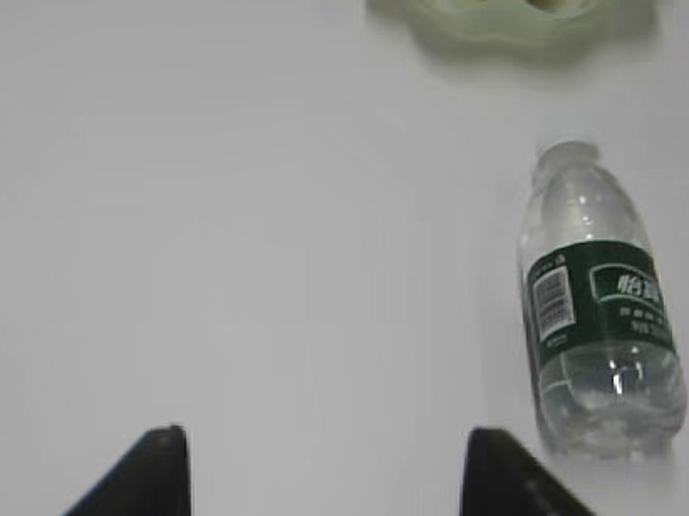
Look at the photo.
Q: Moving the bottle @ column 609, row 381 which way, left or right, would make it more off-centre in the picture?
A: Right
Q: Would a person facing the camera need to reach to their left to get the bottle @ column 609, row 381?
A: Yes
